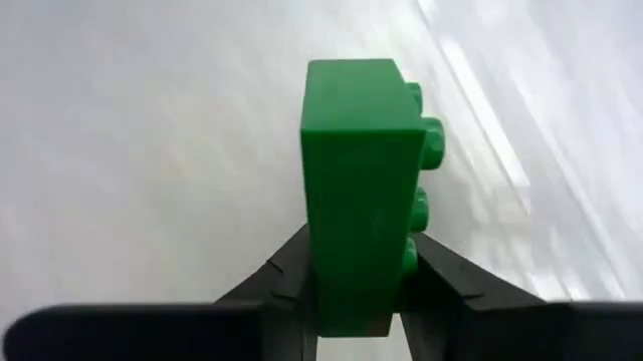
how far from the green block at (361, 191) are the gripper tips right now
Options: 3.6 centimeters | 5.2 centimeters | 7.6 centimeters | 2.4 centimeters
5.2 centimeters
